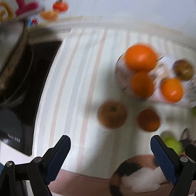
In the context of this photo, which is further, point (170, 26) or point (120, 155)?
point (170, 26)

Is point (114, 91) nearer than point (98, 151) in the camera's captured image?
No

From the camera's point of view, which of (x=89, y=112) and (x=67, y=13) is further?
(x=67, y=13)

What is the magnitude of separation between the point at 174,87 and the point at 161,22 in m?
0.249

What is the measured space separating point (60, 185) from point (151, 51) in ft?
1.351

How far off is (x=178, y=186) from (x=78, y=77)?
1.013ft

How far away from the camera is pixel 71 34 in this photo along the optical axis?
0.370 m

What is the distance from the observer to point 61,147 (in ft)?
0.294

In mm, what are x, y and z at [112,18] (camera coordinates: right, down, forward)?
(42, -280, 319)

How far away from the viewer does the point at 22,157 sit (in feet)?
0.820

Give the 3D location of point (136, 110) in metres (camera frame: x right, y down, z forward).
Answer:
(0.095, 0.031, 0.264)

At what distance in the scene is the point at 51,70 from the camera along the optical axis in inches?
12.85

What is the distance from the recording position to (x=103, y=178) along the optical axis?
220 mm

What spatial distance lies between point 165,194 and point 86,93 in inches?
14.25

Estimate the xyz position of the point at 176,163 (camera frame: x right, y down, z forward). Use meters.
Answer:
(0.055, 0.047, 0.056)

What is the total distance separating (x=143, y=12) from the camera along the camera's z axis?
0.263m

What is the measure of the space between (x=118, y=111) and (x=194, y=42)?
0.423m

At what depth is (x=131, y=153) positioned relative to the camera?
23.4cm

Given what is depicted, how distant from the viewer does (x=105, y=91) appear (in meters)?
0.287

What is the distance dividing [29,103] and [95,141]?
0.741 ft

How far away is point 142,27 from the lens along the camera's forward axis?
1.027 ft
